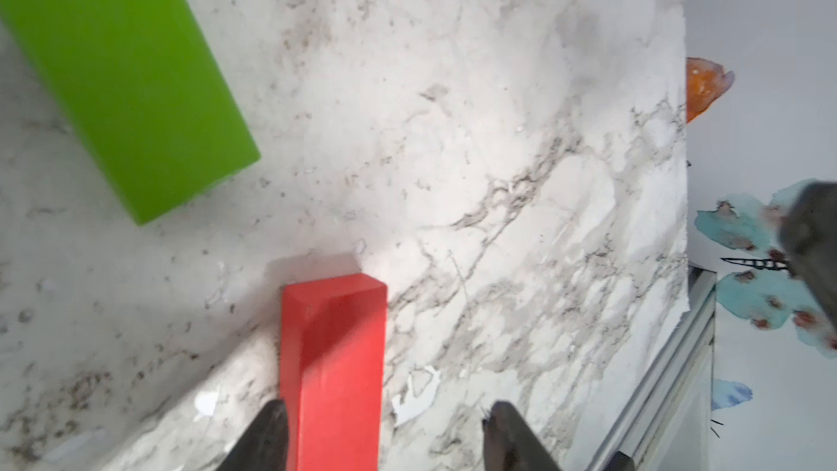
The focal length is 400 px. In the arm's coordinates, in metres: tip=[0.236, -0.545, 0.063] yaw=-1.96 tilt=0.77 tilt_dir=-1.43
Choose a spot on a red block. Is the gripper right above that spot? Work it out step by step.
Red block: at (334, 311)
Where the gripper would land: (327, 369)
Gap right in the image ≈ 0.002 m
Gap up in the image ≈ 0.015 m
Image right, in the arm's axes = (cos(yaw), sin(yaw)) = (cos(-1.96), sin(-1.96)) = (-0.379, -0.925)
Image up, in the arm's axes = (-sin(yaw), cos(yaw)) = (0.925, -0.379)
Move = gap right × image right + gap up × image up = 0.002 × (-0.379, -0.925) + 0.015 × (0.925, -0.379) = (0.013, -0.008) m
New position = tip + move = (0.236, -0.545) + (0.013, -0.008) = (0.249, -0.553) m
Distance to move = √(0.013² + (-0.008)²) = 0.015 m
Lined up (within 0.02 m)? 0.015 < 0.02, so yes
